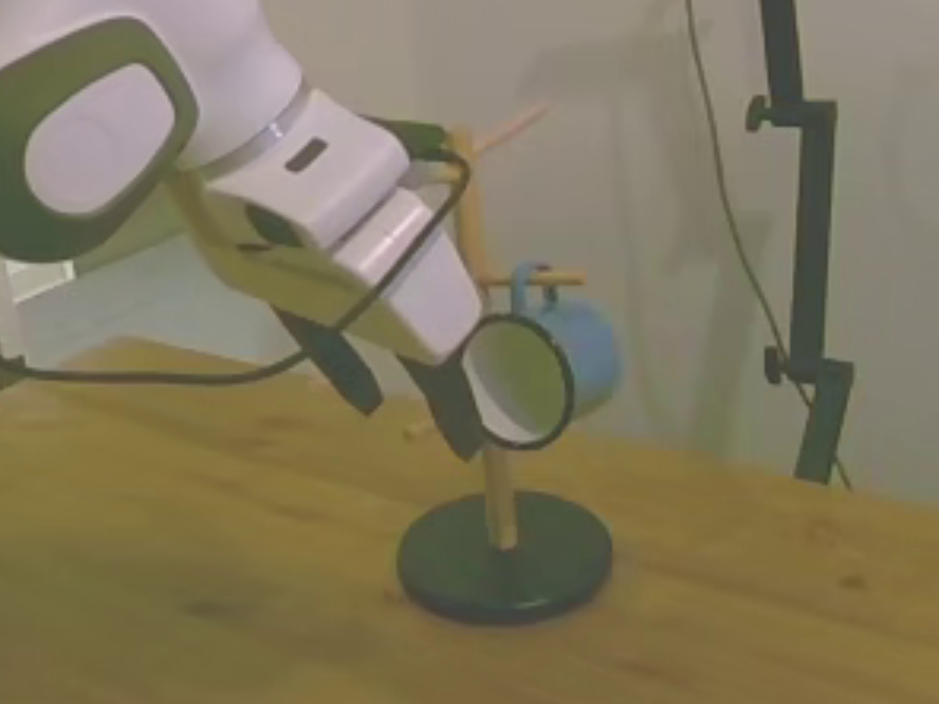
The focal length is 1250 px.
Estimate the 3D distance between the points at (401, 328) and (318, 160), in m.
0.08
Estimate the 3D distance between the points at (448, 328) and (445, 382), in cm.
7.2
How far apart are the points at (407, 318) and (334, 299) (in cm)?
6.1
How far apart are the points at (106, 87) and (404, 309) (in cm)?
16.3
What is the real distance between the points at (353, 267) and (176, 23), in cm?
13.0
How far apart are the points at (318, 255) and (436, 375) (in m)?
0.11
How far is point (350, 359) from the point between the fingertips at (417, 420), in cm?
5.2
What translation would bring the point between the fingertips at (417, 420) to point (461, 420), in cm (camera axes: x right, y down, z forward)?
1.8, -0.9, -5.1
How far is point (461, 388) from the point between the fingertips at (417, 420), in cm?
6.6
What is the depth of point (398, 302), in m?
0.55
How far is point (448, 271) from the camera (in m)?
0.56
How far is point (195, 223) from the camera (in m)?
0.59
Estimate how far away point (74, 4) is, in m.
0.51
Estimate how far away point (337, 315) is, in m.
0.62
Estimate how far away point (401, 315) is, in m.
0.55
